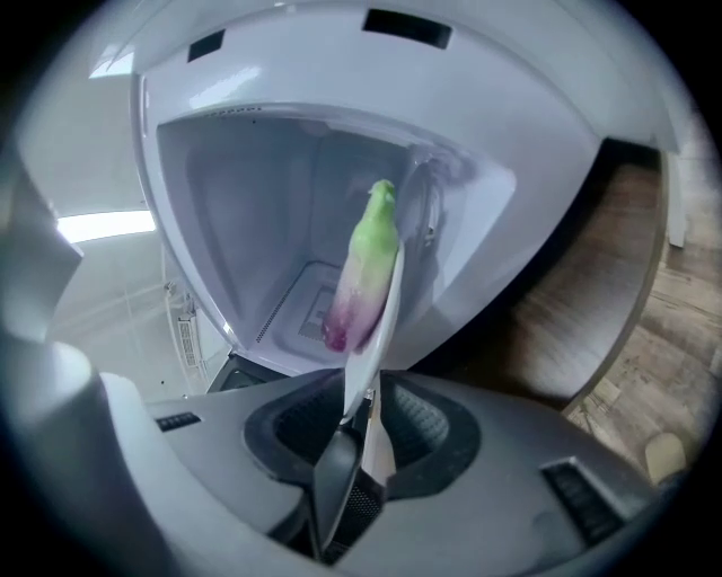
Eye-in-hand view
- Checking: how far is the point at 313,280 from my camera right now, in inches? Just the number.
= 14.7
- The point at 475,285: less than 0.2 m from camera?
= yes
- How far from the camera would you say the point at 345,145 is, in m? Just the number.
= 0.231
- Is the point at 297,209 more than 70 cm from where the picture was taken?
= no
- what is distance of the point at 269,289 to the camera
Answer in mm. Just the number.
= 249
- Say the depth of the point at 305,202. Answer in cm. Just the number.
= 28.4
